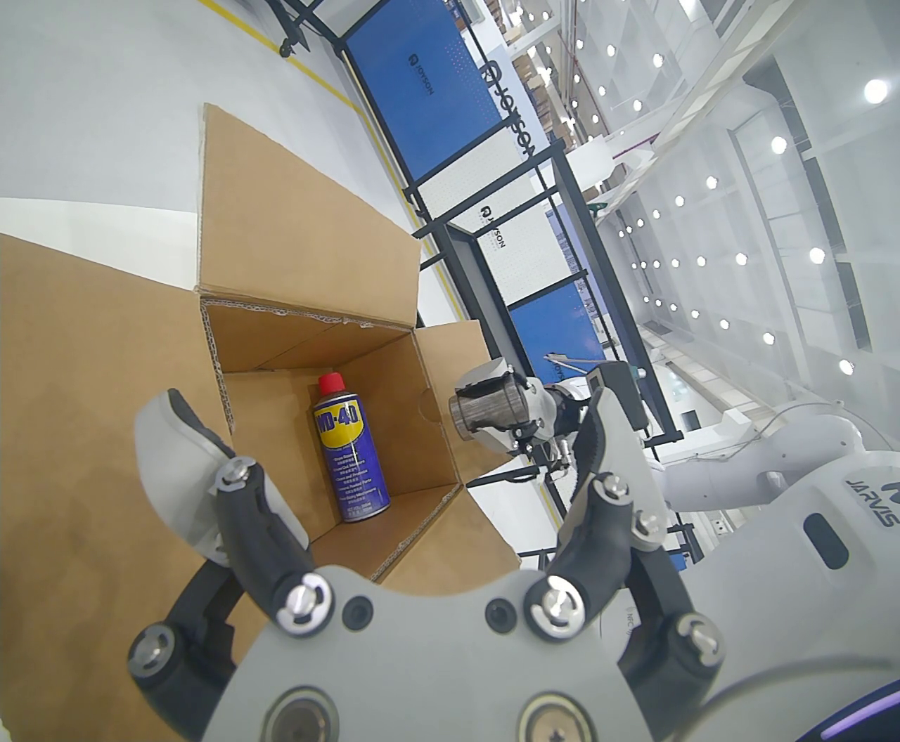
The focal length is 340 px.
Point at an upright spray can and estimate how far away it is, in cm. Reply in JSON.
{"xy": [349, 457], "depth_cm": 43.5}
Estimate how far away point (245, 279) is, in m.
0.229
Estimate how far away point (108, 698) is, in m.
0.099
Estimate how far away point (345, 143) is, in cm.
236.3
